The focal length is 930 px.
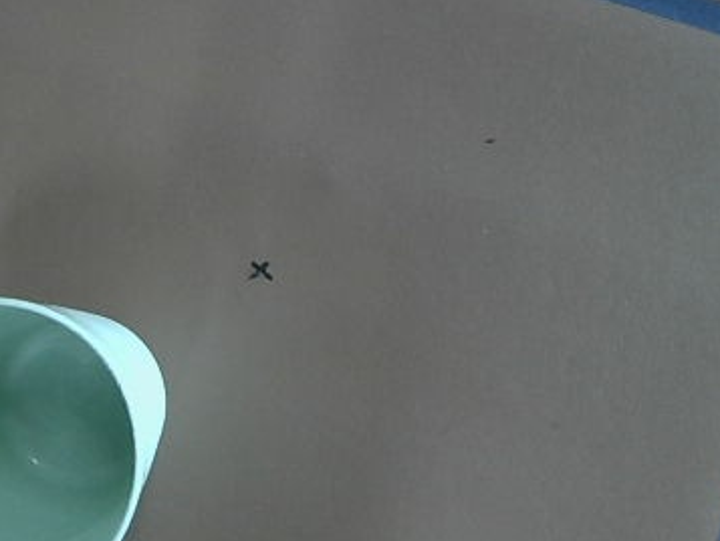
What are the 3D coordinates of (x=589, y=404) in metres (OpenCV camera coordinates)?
(0.071, 0.041, 0.306)

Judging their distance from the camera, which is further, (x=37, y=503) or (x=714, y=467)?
(x=714, y=467)

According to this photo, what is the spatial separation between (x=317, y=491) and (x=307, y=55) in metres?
0.141

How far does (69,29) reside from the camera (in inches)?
11.82

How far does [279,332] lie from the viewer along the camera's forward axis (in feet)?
0.998

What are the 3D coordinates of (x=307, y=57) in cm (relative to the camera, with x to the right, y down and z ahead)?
(-1.7, -7.0, 30.2)

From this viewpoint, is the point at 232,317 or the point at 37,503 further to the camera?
the point at 232,317

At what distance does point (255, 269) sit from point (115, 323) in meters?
0.048

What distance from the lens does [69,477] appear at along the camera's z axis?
297 millimetres

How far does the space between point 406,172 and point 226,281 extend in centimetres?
6.8

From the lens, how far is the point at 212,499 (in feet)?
1.000

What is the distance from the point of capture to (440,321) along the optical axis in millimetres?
305

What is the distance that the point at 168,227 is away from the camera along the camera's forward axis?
0.993 ft

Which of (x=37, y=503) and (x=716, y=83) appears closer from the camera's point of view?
(x=37, y=503)

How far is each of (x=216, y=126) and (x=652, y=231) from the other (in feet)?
0.467

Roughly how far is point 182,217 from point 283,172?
0.119ft

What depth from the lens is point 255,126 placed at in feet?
0.991

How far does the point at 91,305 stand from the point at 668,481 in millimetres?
190

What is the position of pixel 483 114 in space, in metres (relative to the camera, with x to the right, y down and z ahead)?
(0.039, -0.050, 0.303)

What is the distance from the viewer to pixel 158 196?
0.302m

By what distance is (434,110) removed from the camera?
0.994ft
